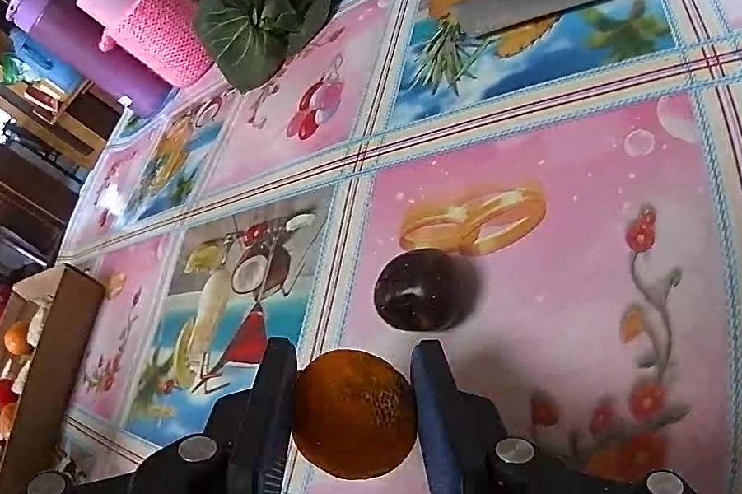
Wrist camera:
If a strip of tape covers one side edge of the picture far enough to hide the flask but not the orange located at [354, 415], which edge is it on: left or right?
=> left
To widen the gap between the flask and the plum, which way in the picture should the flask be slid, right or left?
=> left
